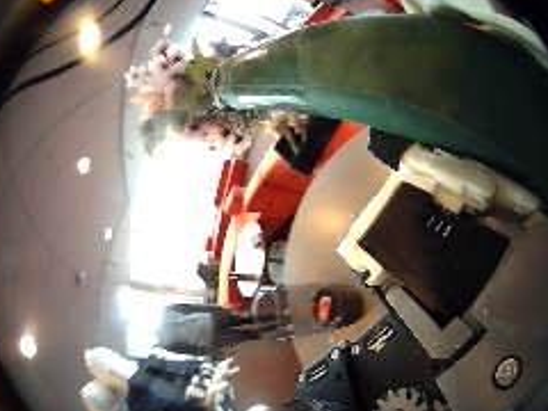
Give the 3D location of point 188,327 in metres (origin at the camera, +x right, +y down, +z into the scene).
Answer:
(-0.821, 1.089, 1.259)

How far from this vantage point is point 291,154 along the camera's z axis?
3.601ft

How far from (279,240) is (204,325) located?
4.643 ft

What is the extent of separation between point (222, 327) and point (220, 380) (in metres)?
1.548

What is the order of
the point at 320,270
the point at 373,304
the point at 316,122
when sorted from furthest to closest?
the point at 316,122, the point at 320,270, the point at 373,304

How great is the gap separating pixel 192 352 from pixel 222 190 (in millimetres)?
4315

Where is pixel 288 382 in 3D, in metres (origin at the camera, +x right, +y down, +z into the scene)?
(0.127, 2.074, 1.383)

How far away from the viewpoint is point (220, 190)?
5013mm

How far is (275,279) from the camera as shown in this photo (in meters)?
2.118

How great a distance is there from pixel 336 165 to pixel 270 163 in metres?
1.005

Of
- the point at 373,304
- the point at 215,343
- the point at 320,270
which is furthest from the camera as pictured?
the point at 215,343

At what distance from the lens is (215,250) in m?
4.501

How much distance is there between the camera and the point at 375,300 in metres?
0.333

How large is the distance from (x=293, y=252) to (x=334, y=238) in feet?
0.763

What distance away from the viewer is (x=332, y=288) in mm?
358

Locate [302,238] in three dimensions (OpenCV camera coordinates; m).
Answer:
(0.113, 0.130, 0.669)

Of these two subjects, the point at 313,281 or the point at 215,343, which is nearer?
the point at 313,281

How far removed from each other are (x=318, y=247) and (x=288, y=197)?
4.346 feet

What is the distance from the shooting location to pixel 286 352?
62.56 inches

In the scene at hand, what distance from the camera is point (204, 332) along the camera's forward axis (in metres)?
1.297

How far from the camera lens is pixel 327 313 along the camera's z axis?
0.315 metres

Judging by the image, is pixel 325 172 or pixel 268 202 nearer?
pixel 325 172

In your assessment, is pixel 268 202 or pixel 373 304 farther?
pixel 268 202
